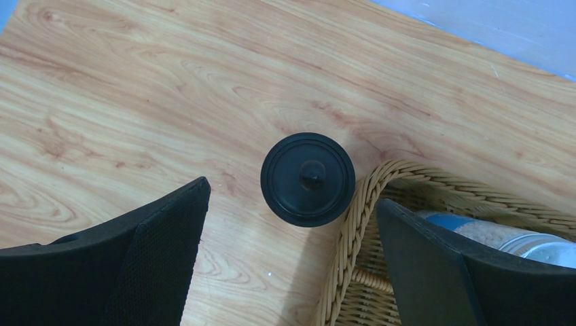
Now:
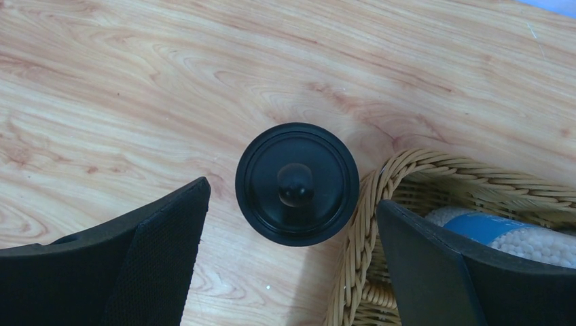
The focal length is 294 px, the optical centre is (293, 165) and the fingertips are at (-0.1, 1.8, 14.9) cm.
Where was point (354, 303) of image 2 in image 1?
[345, 284]
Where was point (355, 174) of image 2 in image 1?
[353, 174]
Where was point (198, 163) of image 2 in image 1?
[214, 164]
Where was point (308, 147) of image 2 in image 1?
[317, 151]
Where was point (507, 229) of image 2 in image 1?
[464, 222]
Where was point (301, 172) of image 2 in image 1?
[317, 166]
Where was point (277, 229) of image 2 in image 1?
[292, 213]
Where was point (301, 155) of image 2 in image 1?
[313, 157]
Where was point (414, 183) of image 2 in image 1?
[397, 189]
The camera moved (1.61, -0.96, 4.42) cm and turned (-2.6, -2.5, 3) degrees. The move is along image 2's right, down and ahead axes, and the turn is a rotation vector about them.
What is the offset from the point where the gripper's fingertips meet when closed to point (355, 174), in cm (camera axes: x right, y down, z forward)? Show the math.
Same point in image 1: (353, 174)
Lens distortion: small
Without the rotation = (353, 174) rotated by (2.6, 2.5, -3) degrees = (367, 157)
Shift in y = 157 - 174 = -17 px
Pixels from centre = 157 - 165 = -8 px
Depth = (focal length · move down - pixels from centre · move ahead) / shift = (294 · (-0.96) - (-8) · 4.42) / (-17) = (-282.24 - (-35.36)) / (-17) = -246.88 / (-17) = 14.5 cm
Right of the camera = (x - centre x) · depth / focal length = (355 - 293) · 14.5 / 294 = 3.1 cm
Down from the camera = (y - centre y) · depth / focal length = (174 - 165) · 14.5 / 294 = 0.4 cm
From the fingertips = (right, down, depth) - fingertips = (3.1, 0.4, 14.5) - (-0.1, 1.8, 14.9) = (3.2, -1.4, -0.4) cm
Would the fingertips close on that exact spot? maybe
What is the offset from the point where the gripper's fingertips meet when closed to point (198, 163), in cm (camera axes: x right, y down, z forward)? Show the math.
Same point in image 1: (214, 164)
Lens distortion: small
Without the rotation = (214, 164) rotated by (2.6, 2.5, -3) degrees = (227, 154)
Shift in x = 227 - 198 = 29 px
Pixels from centre = 227 - 293 = -66 px
Depth = (focal length · move right - pixels from centre · move ahead) / shift = (294 · 1.61 - (-66) · 4.42) / 29 = (473.34 - (-291.72)) / 29 = 765.06 / 29 = 26.4 cm
Right of the camera = (x - centre x) · depth / focal length = (198 - 293) · 26.4 / 294 = -8.5 cm
Down from the camera = (y - centre y) · depth / focal length = (163 - 165) · 26.4 / 294 = -0.2 cm
From the fingertips = (right, down, depth) - fingertips = (-8.5, -0.2, 26.4) - (-0.1, 1.8, 14.9) = (-8.4, -2.0, 11.5) cm
Would the fingertips close on that exact spot? no
